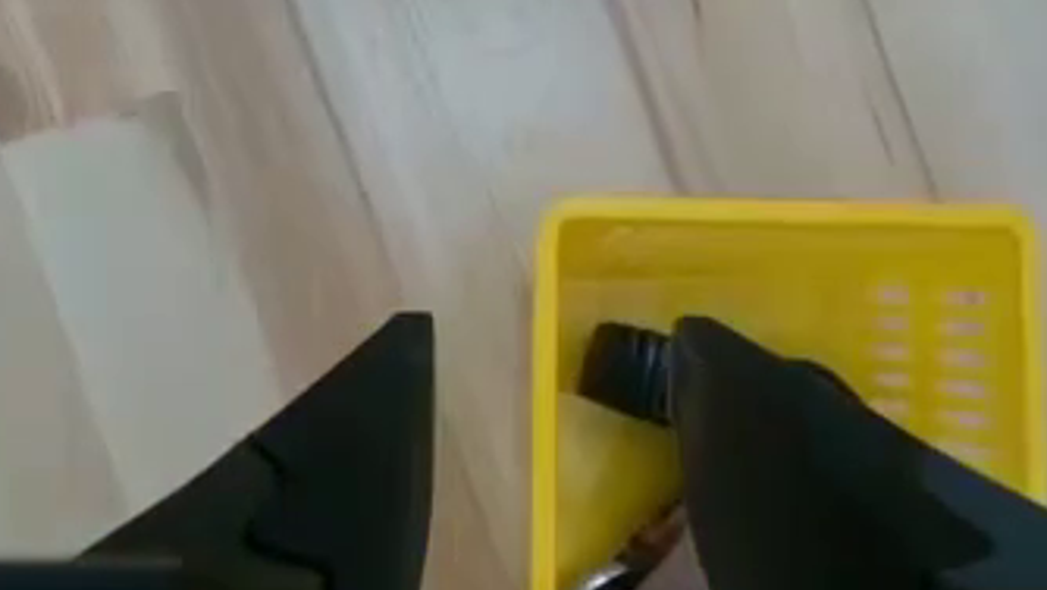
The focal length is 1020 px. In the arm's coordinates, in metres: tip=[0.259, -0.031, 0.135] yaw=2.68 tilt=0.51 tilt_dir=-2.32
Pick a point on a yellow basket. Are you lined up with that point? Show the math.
Yellow basket: pixel (879, 290)
Where the gripper would land: (407, 330)
Gap right in the picture ≈ 0.118 m
Gap up in the picture ≈ 0.010 m
Picture right, in the arm's axes = (cos(yaw), sin(yaw)) = (cos(2.68), sin(2.68)) = (-0.895, 0.445)
Picture up, in the arm's axes = (-sin(yaw), cos(yaw)) = (-0.445, -0.895)
Move = gap right · picture right + gap up · picture up = 0.118 · (-0.895, 0.445) + 0.010 · (-0.445, -0.895) = (-0.110, 0.044) m
New position = tip + move = (0.259, -0.031) + (-0.110, 0.044) = (0.149, 0.013) m
Length of the move = √((-0.110)² + 0.044²) = 0.118 m
Lined up (within 0.02 m)? 0.118 ≥ 0.02, so no
